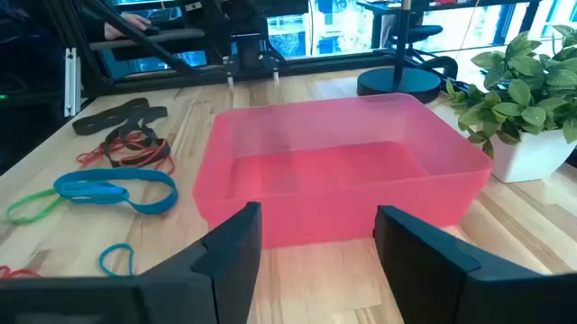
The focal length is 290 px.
Query: What's the distance from my viewpoint to the spot at (x=394, y=47)? Tell me briefly.
Result: Somewhere near 31.2 inches.
Query: Which has the larger depth value, the spot at (x=515, y=267) or the spot at (x=309, y=269)? Answer in a sentence.
Result: The spot at (x=309, y=269) is the farther one.
Query: Which of these two is further from the camera: the spot at (x=382, y=242), the spot at (x=563, y=78)? Answer in a sentence.
Result: The spot at (x=563, y=78) is the more distant one.
Query: what depth is the spot at (x=513, y=266) at
Answer in a sentence.
Result: The depth is 2.4 inches.
